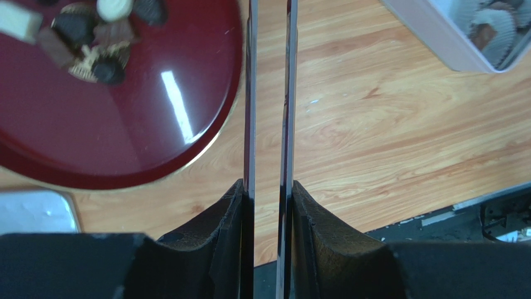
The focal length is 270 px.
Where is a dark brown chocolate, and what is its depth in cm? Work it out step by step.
Location: (54, 47)
Edges: (47, 55), (63, 41)
Size in the image = sqrt((63 - 47)^2 + (55 - 41)^2) = 21 px
Physical size: about 2.0 cm
Depth = focal length * physical size / size in the image = 270 * 2.0 / 21 = 25.7 cm
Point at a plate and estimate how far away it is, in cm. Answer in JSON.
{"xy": [96, 136], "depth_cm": 29.5}
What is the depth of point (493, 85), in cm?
35.8
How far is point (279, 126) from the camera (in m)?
0.328
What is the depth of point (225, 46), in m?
0.285
